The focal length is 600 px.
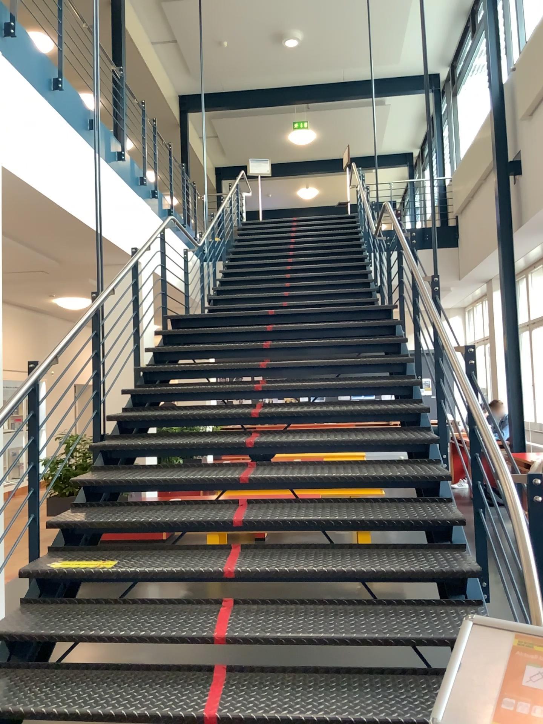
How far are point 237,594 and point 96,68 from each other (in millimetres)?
3833

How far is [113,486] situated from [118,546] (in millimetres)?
482

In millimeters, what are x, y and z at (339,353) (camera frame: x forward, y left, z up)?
(4883, -560, 5)

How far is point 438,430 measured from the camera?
371 centimetres

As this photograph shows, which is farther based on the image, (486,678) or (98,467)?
(98,467)

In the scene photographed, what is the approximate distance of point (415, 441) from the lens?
12.5ft

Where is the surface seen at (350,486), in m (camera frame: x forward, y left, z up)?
(3.38, -0.45, -0.74)

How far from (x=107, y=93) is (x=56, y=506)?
3105 mm

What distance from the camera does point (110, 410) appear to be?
432cm

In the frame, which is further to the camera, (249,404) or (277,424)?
(249,404)

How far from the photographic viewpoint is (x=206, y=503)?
3.34 meters

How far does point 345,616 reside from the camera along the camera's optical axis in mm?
2494

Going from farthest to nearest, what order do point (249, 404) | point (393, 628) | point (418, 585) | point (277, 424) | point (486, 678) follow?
point (249, 404)
point (277, 424)
point (418, 585)
point (393, 628)
point (486, 678)

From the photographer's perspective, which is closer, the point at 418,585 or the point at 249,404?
the point at 418,585

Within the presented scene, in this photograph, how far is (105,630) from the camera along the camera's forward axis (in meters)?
2.55

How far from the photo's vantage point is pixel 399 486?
338 centimetres

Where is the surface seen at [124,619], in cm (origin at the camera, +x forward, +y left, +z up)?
(262, 63, -115)

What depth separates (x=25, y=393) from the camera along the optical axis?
3125mm

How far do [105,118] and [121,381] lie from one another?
79.8 inches

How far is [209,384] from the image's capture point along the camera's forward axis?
15.2ft

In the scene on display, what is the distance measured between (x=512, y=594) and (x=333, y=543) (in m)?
0.87

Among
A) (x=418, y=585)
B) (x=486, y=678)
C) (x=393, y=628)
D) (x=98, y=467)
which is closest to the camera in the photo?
(x=486, y=678)

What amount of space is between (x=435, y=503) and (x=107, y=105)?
373 cm
